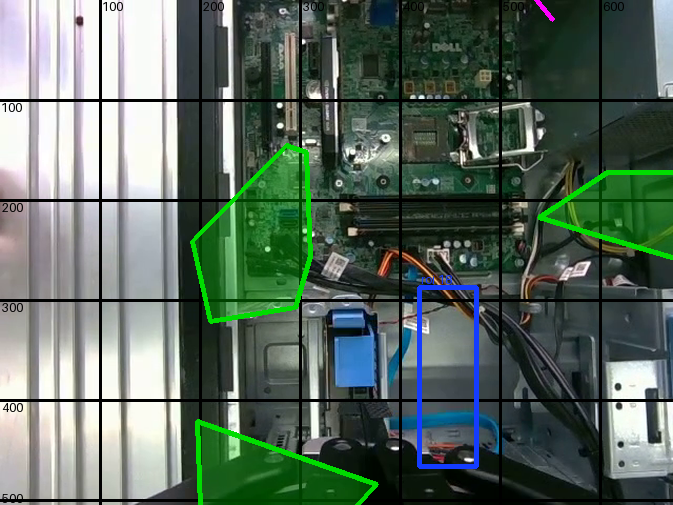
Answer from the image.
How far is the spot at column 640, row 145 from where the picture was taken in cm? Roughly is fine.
approximately 32 cm
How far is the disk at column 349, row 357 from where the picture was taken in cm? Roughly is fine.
approximately 22 cm
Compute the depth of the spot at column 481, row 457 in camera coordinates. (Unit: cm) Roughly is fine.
approximately 11 cm
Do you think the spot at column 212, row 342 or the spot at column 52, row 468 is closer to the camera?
the spot at column 212, row 342
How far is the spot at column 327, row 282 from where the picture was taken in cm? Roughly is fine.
approximately 30 cm
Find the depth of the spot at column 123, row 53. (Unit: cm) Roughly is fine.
approximately 38 cm
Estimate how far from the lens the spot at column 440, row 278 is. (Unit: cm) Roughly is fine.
approximately 32 cm
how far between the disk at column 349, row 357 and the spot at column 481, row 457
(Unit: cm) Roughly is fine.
approximately 11 cm
